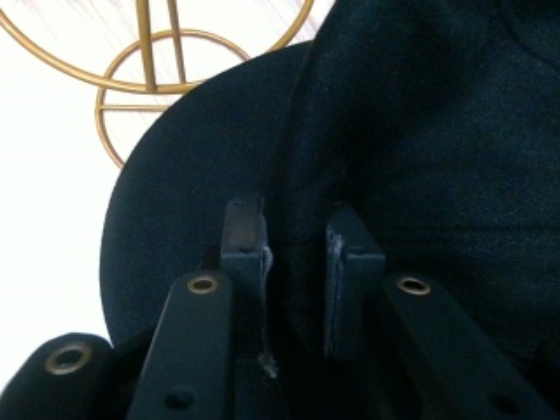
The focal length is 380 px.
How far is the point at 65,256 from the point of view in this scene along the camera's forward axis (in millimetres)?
302

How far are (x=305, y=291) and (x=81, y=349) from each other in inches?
2.04

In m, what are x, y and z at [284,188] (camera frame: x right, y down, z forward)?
(0.001, -0.006, 0.104)

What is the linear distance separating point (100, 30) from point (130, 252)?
292mm

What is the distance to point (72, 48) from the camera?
0.333 m

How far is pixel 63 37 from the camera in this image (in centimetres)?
33.3

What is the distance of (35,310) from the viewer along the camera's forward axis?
290mm

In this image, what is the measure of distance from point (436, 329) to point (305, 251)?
3.8 cm

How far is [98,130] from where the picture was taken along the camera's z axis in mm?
324

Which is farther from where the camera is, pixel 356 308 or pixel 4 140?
pixel 4 140

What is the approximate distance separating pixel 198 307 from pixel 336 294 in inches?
1.20

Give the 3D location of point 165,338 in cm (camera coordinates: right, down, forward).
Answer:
(-1.8, 2.0, 5.8)

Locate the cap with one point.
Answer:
(445, 132)

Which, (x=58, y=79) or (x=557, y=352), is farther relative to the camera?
(x=58, y=79)

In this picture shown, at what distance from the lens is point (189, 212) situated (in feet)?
0.488

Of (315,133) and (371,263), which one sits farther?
(315,133)

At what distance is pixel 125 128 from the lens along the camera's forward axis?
330 millimetres

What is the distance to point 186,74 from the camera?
0.348 metres
